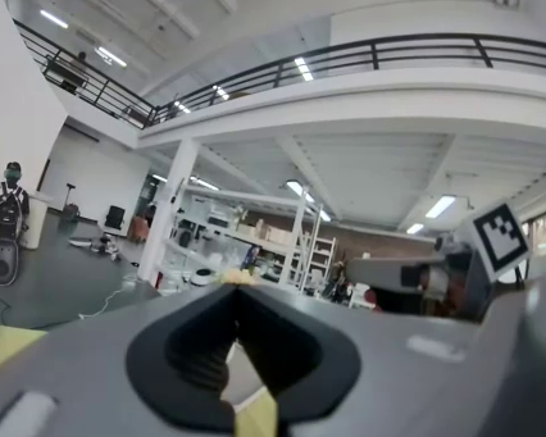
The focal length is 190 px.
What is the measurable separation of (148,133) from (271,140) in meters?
2.905

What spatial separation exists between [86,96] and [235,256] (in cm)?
516.6

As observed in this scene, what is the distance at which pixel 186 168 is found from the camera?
2.756m

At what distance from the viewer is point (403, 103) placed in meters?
1.410

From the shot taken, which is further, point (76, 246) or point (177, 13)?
point (177, 13)

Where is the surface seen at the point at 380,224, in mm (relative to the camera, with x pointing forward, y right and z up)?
(6630, 3743, -289)

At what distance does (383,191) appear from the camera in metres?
3.812

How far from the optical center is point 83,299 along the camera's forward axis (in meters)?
1.356

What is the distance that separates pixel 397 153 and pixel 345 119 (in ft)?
4.268

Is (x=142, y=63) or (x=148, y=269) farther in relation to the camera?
(x=142, y=63)

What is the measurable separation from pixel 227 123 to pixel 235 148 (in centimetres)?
111.3

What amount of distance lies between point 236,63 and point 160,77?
2.613m

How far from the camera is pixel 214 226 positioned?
212.9 cm

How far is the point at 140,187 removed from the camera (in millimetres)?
5103

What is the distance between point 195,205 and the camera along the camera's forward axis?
3.940 meters

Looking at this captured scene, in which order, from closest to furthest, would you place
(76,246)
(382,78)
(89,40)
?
(382,78), (76,246), (89,40)

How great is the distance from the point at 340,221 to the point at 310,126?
563.3 centimetres

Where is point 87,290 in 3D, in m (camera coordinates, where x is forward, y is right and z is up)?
(1.522, -1.998, -0.909)

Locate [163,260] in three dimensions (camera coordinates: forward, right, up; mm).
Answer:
(2739, -1701, -724)

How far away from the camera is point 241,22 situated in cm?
311.2

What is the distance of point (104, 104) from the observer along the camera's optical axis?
10.470 ft

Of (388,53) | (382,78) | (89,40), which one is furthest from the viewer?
(89,40)

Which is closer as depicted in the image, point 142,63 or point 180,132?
point 180,132
